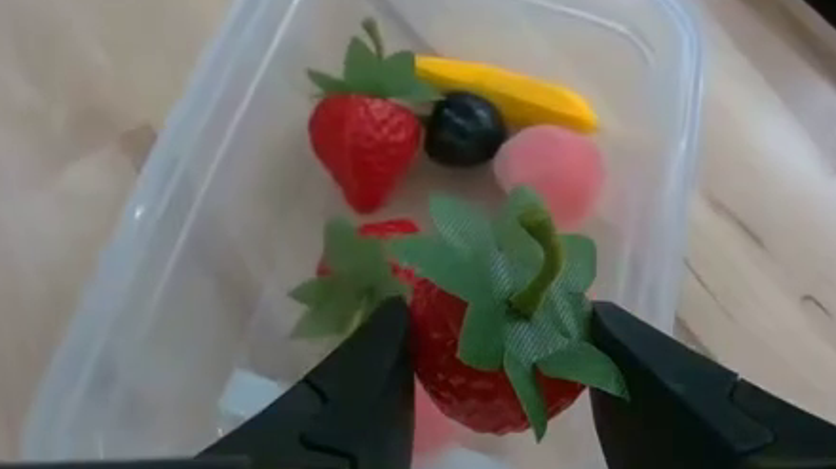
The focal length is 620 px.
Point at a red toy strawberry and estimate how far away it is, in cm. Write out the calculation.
Position in the image: (365, 130)
Edge pixels: (320, 160), (414, 75)
Size in pixels = √((414 − 320)² + (160 − 75)²) = 127 px
Actual size ≈ 3.7 cm
Depth = focal length × actual size ÷ size in pixels = 620 × 3.7 ÷ 127 = 18.1 cm
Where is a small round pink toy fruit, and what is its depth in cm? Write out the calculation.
Position in the image: (550, 160)
Edge pixels: (511, 139), (598, 198)
Size in pixels = √((598 − 511)² + (198 − 139)²) = 105 px
Actual size ≈ 3.0 cm
Depth = focal length × actual size ÷ size in pixels = 620 × 3.0 ÷ 105 = 17.7 cm
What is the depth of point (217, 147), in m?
0.152
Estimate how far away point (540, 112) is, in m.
0.193
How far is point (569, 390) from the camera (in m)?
0.091
